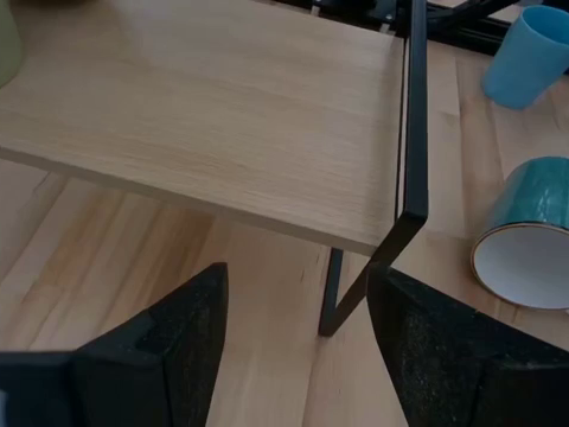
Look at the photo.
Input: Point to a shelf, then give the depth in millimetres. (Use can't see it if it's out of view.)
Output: (197, 108), 230 millimetres
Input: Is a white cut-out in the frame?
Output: no
